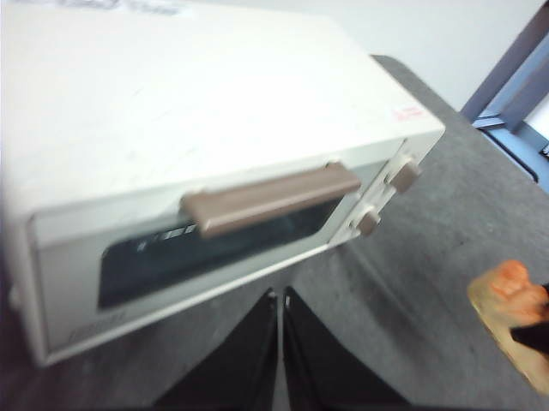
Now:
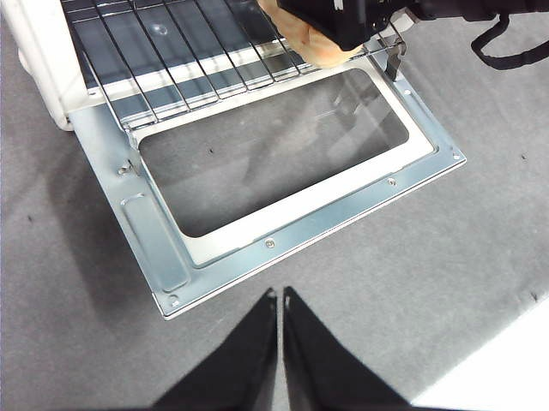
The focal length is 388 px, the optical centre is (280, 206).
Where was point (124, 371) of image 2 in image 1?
out of view
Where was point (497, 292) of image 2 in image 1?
out of view
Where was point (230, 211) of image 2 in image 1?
out of view
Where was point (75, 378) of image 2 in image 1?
out of view
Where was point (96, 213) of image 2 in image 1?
out of view
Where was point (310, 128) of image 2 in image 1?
hidden
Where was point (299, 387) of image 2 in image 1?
on the gripper
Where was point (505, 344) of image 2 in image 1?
out of view
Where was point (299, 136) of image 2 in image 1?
hidden
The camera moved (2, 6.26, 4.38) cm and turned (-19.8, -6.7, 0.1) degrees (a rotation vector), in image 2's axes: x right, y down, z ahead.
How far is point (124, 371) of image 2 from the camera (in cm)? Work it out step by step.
Same point in image 1: out of view, so can't triangulate
Depth ≈ 26.2 cm
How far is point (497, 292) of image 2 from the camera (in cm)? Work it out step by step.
Same point in image 1: out of view, so can't triangulate
Depth ≈ 36.3 cm
